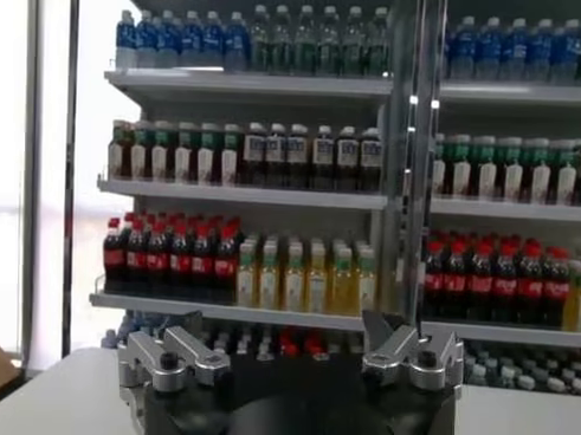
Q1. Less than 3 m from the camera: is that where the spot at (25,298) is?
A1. yep

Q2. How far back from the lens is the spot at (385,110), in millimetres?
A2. 1267 mm

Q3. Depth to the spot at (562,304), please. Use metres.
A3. 1.18 m

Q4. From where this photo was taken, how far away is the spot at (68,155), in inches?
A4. 42 in

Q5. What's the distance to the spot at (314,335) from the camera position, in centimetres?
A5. 130 cm

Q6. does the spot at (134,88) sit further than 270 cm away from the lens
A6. nope

